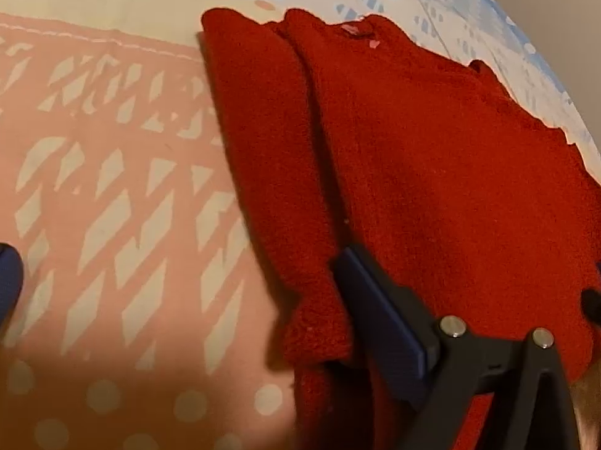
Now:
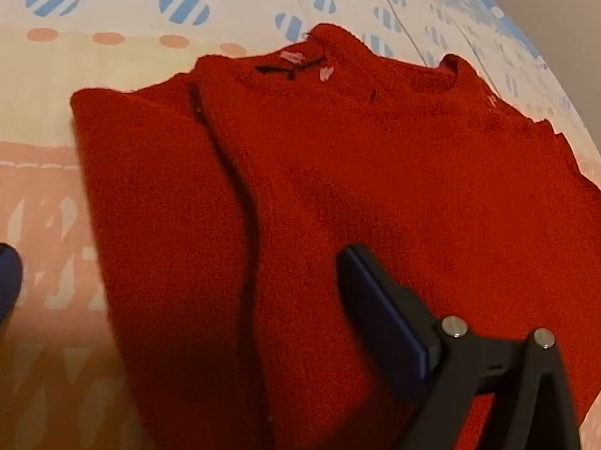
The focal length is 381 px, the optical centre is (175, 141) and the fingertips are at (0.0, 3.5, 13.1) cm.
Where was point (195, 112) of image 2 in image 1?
[284, 43]
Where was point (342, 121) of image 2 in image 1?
[387, 72]
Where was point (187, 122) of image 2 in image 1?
[281, 44]
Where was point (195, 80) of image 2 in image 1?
[284, 26]
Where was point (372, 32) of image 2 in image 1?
[411, 32]
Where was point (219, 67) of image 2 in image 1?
[302, 18]
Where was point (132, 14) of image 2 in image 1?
out of view
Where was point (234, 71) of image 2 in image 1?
[313, 22]
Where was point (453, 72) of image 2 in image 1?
[476, 71]
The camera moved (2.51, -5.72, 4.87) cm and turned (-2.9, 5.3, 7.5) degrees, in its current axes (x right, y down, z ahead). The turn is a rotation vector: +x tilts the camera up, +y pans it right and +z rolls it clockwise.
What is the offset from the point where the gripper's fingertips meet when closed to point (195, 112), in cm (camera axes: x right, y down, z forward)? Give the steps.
Match in image 1: (284, 43)
Lens distortion: too large to triangulate
Depth by eye ≈ 14.6 cm
Right of the camera = (x − centre x) × depth ÷ focal length = (195 − 175) × 14.6 ÷ 381 = 0.8 cm
Down from the camera = (y − centre y) × depth ÷ focal length = (112 − 141) × 14.6 ÷ 381 = -1.1 cm
From the fingertips = (right, down, depth) − fingertips = (0.8, -1.1, 14.6) − (0.0, 3.5, 13.1) = (0.8, -4.6, 1.5) cm
Would the fingertips close on that exact spot? no
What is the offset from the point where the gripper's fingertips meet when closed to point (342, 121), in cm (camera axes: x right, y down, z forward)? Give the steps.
Match in image 1: (387, 72)
Lens distortion: too large to triangulate
Depth by eye ≈ 15.4 cm
Right of the camera ≈ 7.3 cm
Down from the camera ≈ -0.9 cm
From the fingertips = (right, down, depth) − fingertips = (7.3, -0.9, 15.4) − (0.0, 3.5, 13.1) = (7.3, -4.4, 2.3) cm
Would the fingertips close on that exact spot? no
